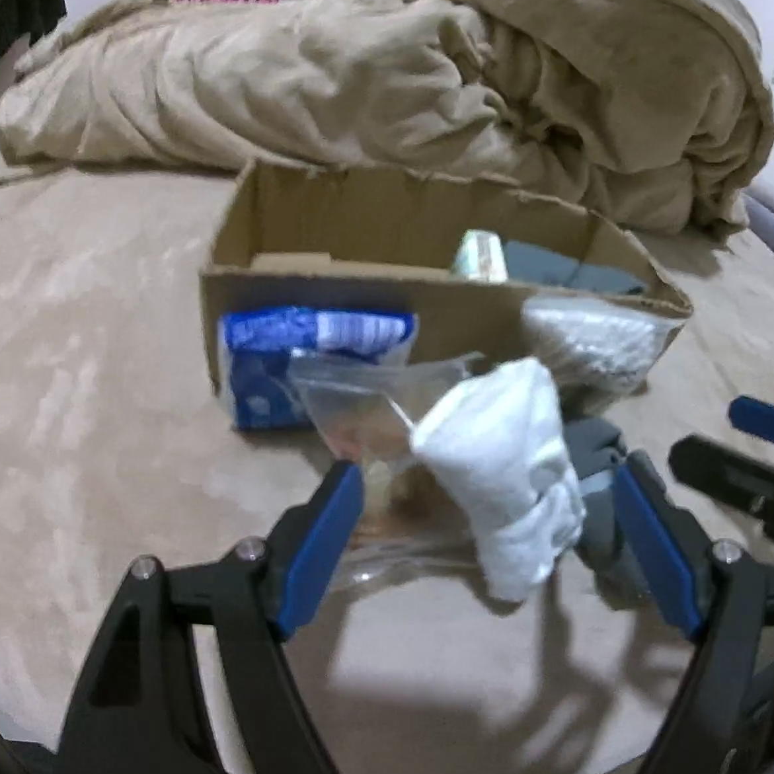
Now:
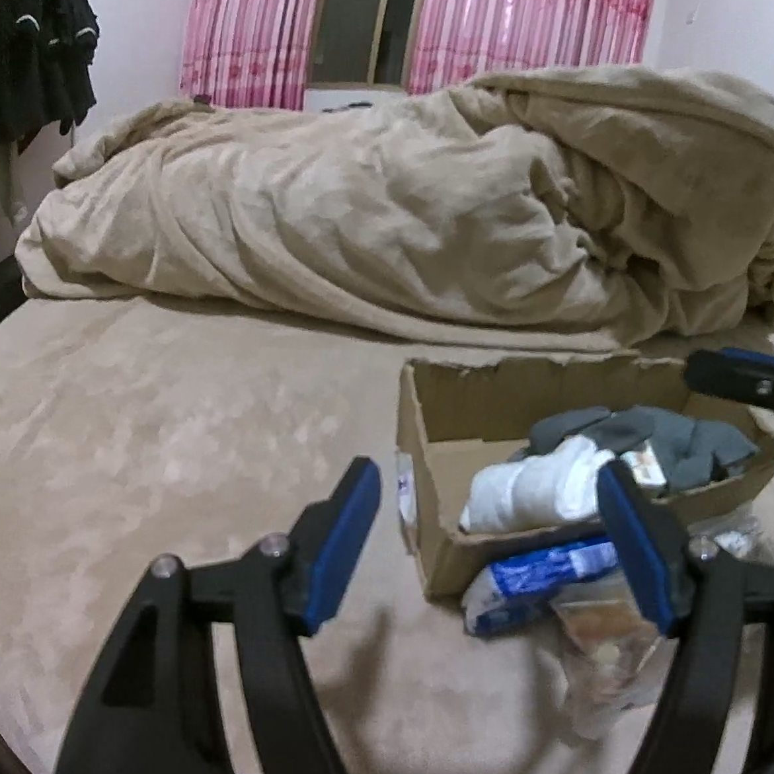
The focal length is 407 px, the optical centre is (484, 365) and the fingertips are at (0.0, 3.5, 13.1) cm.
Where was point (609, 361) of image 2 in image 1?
[476, 184]
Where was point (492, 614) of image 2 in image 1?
[249, 400]
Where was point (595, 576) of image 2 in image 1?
[353, 355]
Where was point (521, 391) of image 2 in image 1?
[376, 208]
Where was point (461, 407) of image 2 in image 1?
[307, 217]
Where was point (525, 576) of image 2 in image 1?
[255, 330]
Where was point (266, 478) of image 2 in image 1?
[121, 287]
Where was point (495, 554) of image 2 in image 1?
[235, 301]
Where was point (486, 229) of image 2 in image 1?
[382, 76]
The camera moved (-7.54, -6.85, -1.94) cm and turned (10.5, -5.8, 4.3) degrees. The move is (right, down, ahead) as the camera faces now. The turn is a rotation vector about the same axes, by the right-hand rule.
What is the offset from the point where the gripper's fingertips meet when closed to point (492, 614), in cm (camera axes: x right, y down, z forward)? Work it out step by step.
Match in image 1: (249, 400)
Lens distortion: too large to triangulate
Depth ≈ 15.4 cm
Right of the camera ≈ 0.4 cm
Down from the camera ≈ 10.9 cm
Offset = (right, down, depth) − fingertips = (0.4, 10.9, 15.4) − (0.0, 3.5, 13.1) = (0.4, 7.4, 2.3) cm
Would the fingertips close on that exact spot? no
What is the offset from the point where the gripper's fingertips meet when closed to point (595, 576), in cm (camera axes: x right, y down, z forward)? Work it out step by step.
Match in image 1: (353, 355)
Lens distortion: too large to triangulate
Depth ≈ 15.5 cm
Right of the camera ≈ 4.8 cm
Down from the camera ≈ 9.2 cm
Offset = (right, down, depth) − fingertips = (4.8, 9.2, 15.5) − (0.0, 3.5, 13.1) = (4.8, 5.7, 2.4) cm
Would the fingertips close on that exact spot? no
